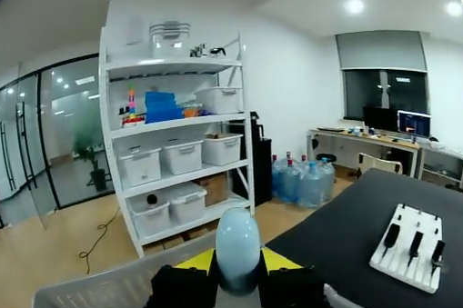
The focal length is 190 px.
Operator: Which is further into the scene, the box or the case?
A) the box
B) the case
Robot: A)
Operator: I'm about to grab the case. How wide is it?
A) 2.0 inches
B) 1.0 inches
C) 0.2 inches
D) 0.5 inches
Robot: B)
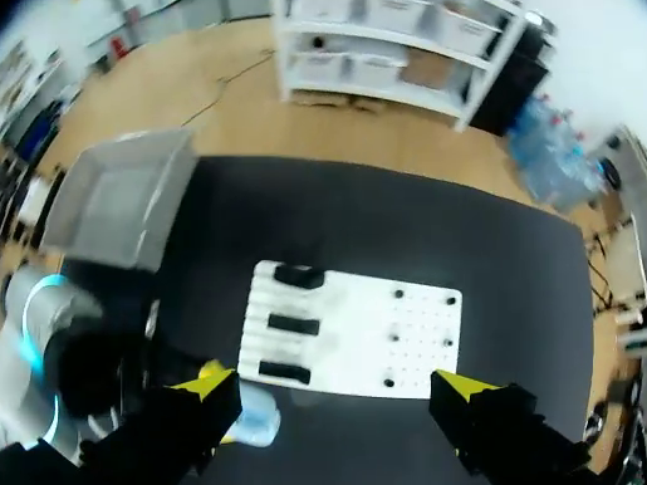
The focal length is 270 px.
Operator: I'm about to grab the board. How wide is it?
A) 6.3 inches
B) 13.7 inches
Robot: A)
